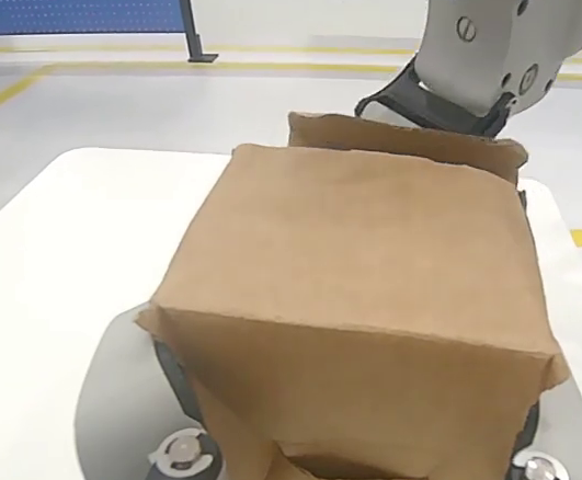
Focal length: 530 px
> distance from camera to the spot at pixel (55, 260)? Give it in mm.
Approx. 517 mm
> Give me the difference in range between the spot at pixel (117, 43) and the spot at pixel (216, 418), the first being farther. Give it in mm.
Approx. 3183 mm
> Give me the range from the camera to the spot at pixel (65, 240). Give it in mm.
Approx. 545 mm
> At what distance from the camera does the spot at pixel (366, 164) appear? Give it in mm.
Approx. 147 mm
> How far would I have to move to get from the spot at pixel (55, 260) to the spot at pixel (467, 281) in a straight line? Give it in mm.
Approx. 479 mm
